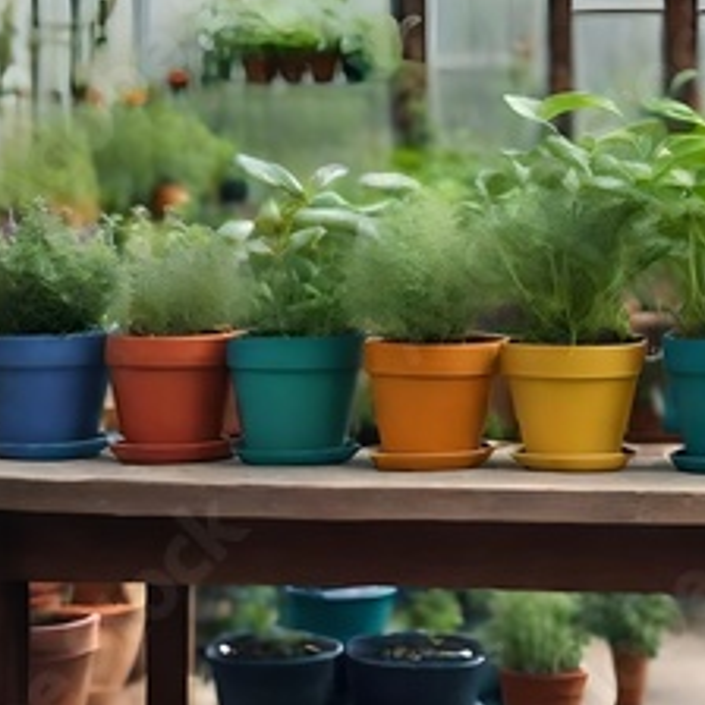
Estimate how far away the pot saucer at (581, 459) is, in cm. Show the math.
Opposite edges: (513, 456), (633, 456)
True size: about 13.7 cm
Size in pixels = 633 - 513 = 120 px
Focal length: about 2030 px
Distance from the camera = focal length * true size / size in pixels = 2030 * 13.7 / 120 = 231.8 cm
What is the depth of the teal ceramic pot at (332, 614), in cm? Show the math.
Opposite edges: (281, 614), (392, 614)
True size: about 25.8 cm
Size in pixels = 392 - 281 = 111 px
Distance from the camera = focal length * true size / size in pixels = 2030 * 25.8 / 111 = 471.8 cm
